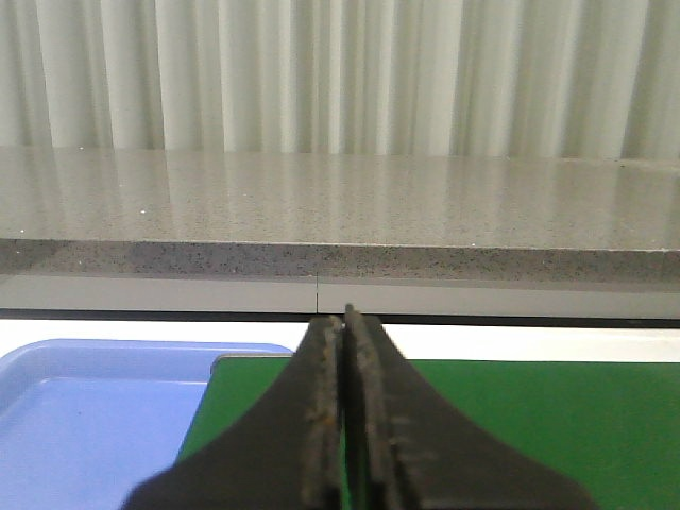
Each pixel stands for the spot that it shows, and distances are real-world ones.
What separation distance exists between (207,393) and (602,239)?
46.9 cm

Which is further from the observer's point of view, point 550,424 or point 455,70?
point 455,70

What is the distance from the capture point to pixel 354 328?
11.3 cm

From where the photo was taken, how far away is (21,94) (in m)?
1.05

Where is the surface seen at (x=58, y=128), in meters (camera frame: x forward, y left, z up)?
(1.055, 0.566, 0.207)

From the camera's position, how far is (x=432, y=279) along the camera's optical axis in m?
0.58

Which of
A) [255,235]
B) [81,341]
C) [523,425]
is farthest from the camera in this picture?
[255,235]

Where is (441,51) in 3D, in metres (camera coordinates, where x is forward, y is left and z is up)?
(1.009, -0.194, 0.347)

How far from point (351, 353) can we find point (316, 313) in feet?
1.65

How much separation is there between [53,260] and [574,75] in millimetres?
942

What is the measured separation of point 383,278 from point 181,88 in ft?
2.22

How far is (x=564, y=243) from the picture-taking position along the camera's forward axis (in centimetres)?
57.9

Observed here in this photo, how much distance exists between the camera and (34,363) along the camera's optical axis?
0.47 m

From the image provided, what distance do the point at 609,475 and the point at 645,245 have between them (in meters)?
0.36

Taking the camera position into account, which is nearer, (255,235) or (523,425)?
(523,425)

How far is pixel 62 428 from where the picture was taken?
1.350 feet

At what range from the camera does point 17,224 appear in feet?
2.01

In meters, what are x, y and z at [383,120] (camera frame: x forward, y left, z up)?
(1.059, -0.086, 0.225)

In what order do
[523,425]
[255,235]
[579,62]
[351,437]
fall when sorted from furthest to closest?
[579,62] > [255,235] > [523,425] > [351,437]

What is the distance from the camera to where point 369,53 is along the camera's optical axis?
102.9 centimetres

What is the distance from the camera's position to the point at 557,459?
29.8 centimetres

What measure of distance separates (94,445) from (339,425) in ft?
1.25

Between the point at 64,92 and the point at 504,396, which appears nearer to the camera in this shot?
the point at 504,396
